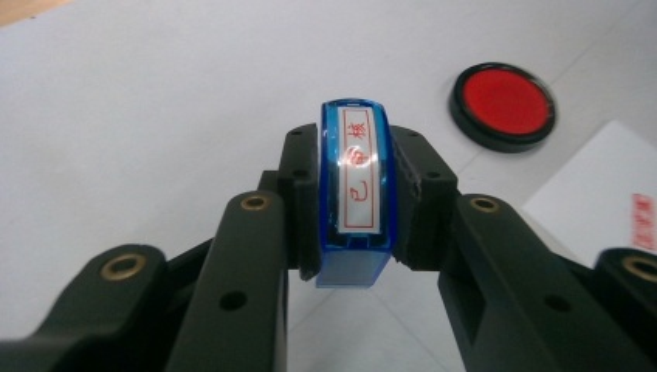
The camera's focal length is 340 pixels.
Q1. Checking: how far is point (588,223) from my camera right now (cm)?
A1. It's 19.5 cm away.

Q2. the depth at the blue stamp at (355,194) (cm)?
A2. 9.0 cm, roughly.

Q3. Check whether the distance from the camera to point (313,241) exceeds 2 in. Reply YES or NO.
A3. YES

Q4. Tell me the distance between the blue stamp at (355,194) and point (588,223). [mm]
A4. That's roughly 180 mm.

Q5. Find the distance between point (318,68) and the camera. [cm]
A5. 24.0 cm or so.

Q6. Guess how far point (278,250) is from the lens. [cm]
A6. About 6.5 cm from the camera.

